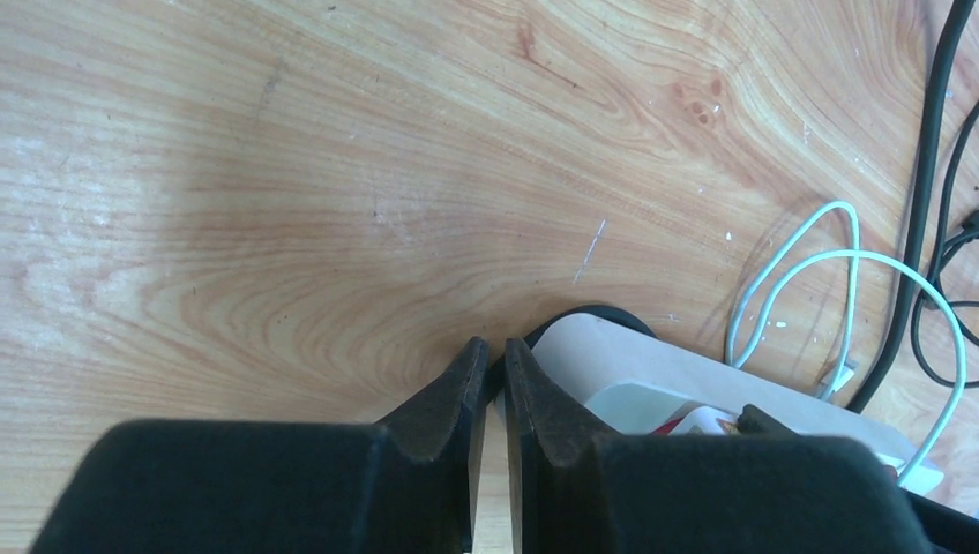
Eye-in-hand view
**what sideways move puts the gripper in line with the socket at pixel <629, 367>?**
37 mm right

